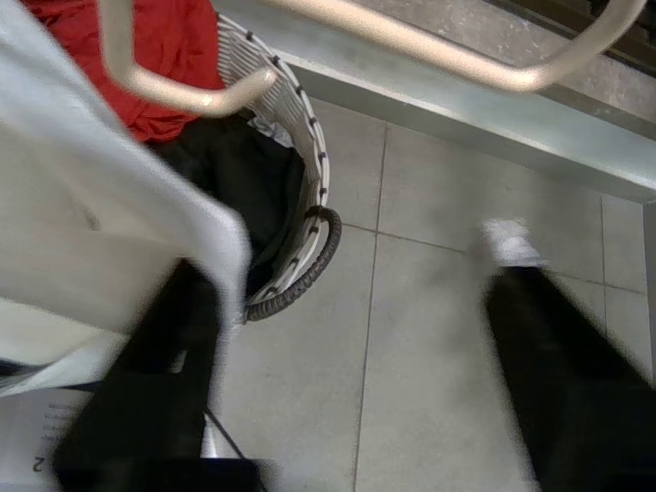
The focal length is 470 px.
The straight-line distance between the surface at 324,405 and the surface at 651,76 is 821 mm.
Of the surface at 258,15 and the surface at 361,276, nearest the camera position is the surface at 258,15.
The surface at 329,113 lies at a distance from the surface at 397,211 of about 234 mm.
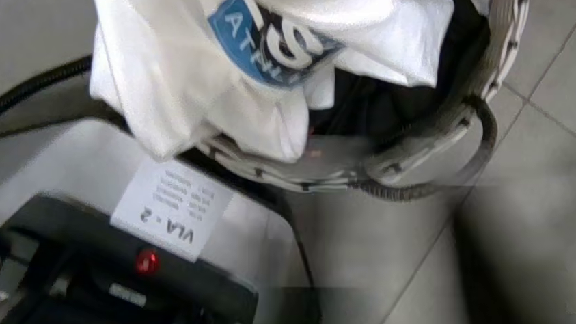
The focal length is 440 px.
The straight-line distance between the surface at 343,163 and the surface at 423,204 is 412 mm.
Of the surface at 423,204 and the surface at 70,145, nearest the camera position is the surface at 70,145.
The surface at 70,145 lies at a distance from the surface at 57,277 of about 154 mm.
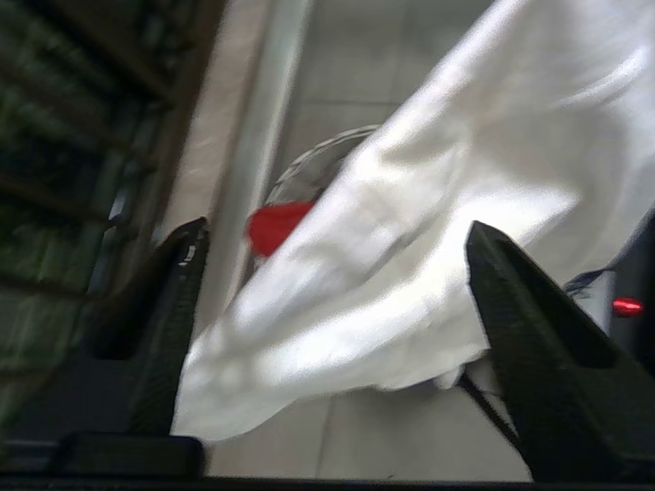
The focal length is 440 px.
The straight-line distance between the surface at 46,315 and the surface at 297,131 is 711 mm.
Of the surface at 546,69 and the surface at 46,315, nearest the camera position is the surface at 546,69.
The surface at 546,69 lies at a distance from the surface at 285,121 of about 1011 mm.
